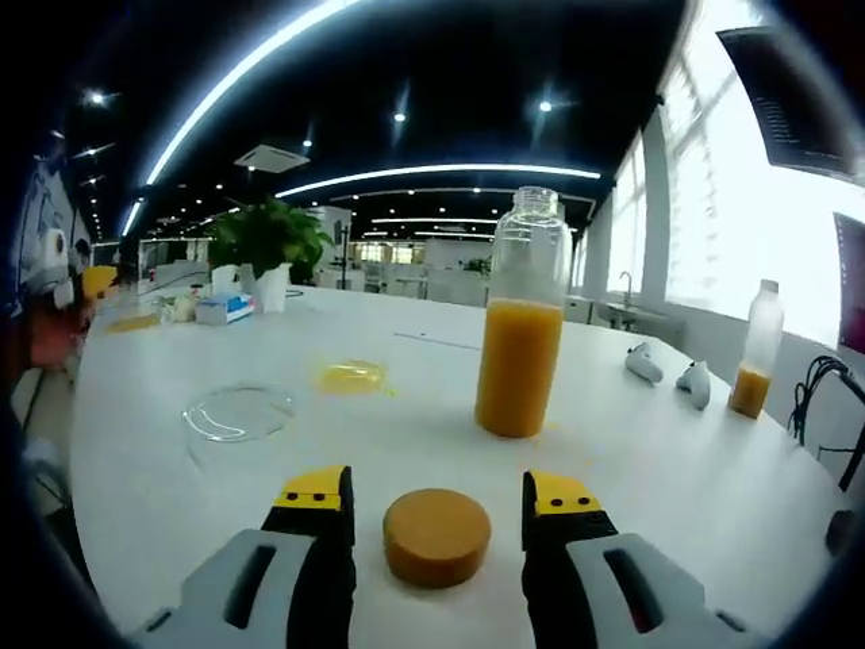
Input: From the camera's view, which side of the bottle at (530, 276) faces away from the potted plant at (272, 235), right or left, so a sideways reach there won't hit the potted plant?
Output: right
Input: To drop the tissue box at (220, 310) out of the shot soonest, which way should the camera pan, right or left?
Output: right
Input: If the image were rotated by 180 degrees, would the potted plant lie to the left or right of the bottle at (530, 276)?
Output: right
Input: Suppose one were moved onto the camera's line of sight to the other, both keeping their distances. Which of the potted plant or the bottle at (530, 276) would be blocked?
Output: the potted plant
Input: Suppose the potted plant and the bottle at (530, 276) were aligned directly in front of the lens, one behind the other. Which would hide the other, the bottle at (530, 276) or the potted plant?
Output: the bottle
